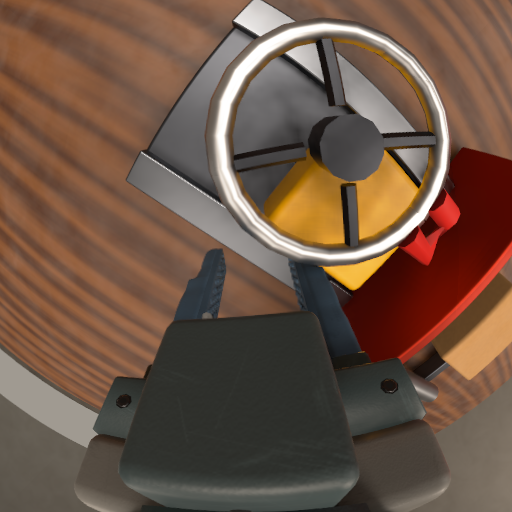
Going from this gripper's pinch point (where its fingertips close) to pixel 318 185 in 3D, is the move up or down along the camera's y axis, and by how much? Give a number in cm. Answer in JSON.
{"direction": "up", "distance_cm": 4.2}

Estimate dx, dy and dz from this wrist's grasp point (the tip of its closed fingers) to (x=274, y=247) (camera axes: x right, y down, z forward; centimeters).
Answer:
(0.8, -0.4, -5.0)

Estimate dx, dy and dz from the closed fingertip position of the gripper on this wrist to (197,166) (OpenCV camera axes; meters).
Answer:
(-0.047, -0.072, 0.026)

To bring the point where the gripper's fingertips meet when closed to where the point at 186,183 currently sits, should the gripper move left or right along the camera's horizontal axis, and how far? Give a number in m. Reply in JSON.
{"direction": "left", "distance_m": 0.054}

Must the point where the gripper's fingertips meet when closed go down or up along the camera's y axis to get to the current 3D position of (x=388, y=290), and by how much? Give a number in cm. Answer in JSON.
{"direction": "down", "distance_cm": 3.0}

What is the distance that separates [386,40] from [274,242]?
10.6 centimetres

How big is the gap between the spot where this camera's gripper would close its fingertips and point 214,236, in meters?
0.057

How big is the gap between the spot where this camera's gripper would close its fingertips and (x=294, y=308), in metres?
0.145

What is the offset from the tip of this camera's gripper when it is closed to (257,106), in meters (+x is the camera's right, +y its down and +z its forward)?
(0.001, -0.113, 0.004)

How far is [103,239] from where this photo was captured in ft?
0.820

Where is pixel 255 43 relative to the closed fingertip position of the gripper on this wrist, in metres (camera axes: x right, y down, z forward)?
(0.000, -0.083, -0.092)

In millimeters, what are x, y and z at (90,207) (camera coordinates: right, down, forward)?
(-176, -52, 232)

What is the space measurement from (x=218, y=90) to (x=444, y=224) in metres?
0.124

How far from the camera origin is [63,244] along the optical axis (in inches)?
9.93

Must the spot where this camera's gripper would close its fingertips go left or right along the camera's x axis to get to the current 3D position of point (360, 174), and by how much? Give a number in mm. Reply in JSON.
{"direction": "right", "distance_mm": 42}

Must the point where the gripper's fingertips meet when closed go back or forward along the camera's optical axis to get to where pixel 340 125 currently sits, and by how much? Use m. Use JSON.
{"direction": "back", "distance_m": 0.082}

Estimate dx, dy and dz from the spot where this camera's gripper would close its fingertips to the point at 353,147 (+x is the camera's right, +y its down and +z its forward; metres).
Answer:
(0.038, -0.043, -0.079)

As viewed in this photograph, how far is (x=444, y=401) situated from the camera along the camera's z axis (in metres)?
0.459

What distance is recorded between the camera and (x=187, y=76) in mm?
178

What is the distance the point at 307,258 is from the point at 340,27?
0.347 feet
